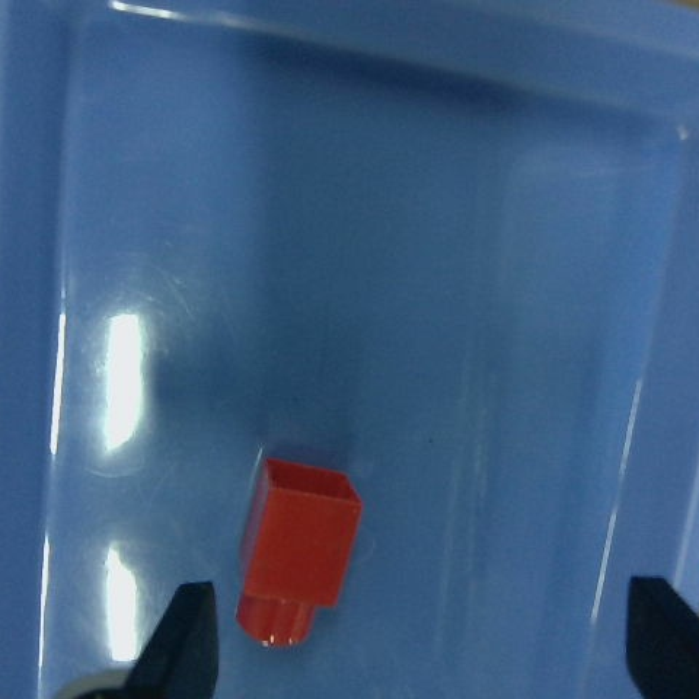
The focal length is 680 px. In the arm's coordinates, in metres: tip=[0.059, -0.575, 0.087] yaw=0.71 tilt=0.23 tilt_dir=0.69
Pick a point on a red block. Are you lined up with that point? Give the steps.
Red block: pixel (305, 517)
Where the gripper would land: (363, 512)
Error right in the image ~ -0.018 m
Error up in the image ~ 0.000 m
Image right, in the arm's axes = (cos(yaw), sin(yaw)) = (cos(0.71), sin(0.71)) = (0.758, 0.652)
Image up, in the arm's axes = (-sin(yaw), cos(yaw)) = (-0.652, 0.758)
Move = error right * image right + error up * image up = -0.018 * (0.758, 0.652) + 0.000 * (-0.652, 0.758) = (-0.014, -0.012) m
Target = tip + move = (0.059, -0.575) + (-0.014, -0.012) = (0.045, -0.587) m
Distance to move = sqrt((-0.014)**2 + (-0.012)**2) = 0.018 m
Lined up (within 0.02 m)? 0.018 < 0.02, so yes
